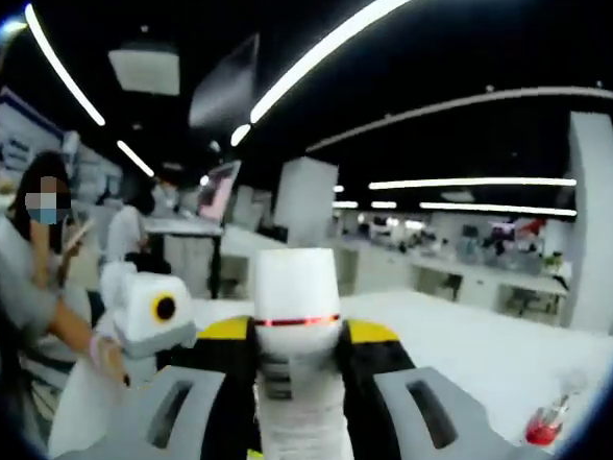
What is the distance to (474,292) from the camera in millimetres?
1646

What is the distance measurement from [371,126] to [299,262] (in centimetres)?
369.7

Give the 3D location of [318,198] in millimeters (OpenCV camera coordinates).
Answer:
(265, -690, 4853)

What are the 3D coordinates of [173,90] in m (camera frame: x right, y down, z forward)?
(-1.816, -1.903, 2.176)

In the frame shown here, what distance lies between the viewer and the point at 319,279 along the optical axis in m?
0.098

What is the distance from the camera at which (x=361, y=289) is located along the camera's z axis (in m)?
2.998

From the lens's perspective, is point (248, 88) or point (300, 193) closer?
point (248, 88)

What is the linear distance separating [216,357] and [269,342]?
2.6 cm

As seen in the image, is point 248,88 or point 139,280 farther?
point 248,88

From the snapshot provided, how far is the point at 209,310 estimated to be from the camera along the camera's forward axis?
0.503m

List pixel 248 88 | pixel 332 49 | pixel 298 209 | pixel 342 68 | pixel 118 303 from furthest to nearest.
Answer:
pixel 298 209, pixel 342 68, pixel 332 49, pixel 248 88, pixel 118 303

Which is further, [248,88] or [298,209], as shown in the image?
[298,209]

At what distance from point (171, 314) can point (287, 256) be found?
5.35 inches

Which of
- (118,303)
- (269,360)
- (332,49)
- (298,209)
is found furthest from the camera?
(298,209)

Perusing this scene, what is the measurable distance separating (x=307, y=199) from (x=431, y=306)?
4.153 meters

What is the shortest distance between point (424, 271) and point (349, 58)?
9.158 feet

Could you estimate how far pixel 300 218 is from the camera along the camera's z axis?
468.1 centimetres

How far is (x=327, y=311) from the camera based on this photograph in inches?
3.76

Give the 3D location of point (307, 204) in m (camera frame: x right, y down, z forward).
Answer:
(0.011, -0.538, 4.749)

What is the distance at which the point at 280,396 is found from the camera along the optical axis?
8.6 cm

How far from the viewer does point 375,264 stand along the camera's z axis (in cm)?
291.1

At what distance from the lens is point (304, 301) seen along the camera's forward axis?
93mm

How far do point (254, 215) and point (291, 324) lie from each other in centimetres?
518.2
